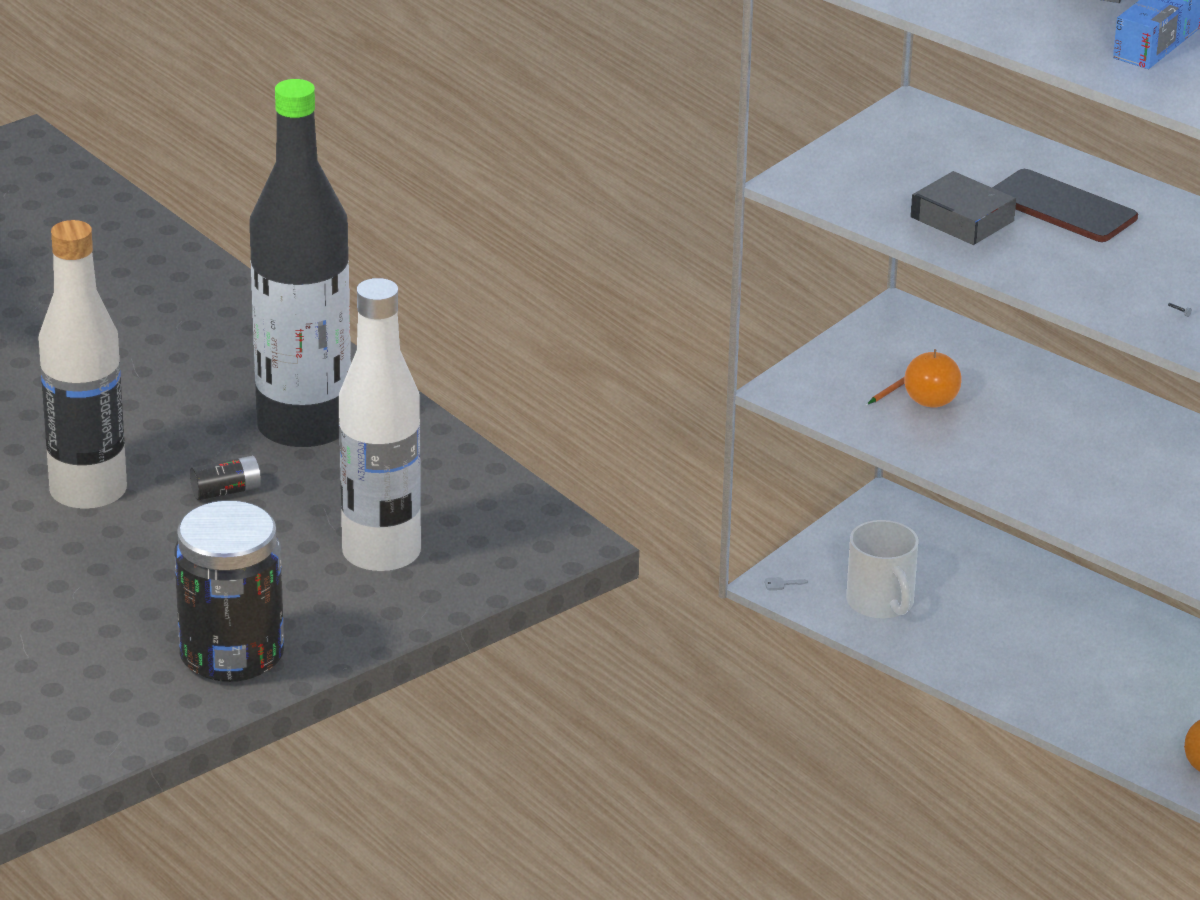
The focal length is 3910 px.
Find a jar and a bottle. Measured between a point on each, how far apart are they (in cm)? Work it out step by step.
Jar: at (229, 591), depth ≈ 279.1 cm
Bottle: at (299, 284), depth ≈ 301.9 cm
Gap across the image ≈ 23.1 cm
Depth gap = 301.9 - 279.1 = 22.8 cm
Distance = √(gap across the image² + depth gap²) = √(23.1² + 22.8²) = 32.5 cm
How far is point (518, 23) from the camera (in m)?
5.684
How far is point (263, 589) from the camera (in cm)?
280.3
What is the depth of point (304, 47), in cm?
561.0
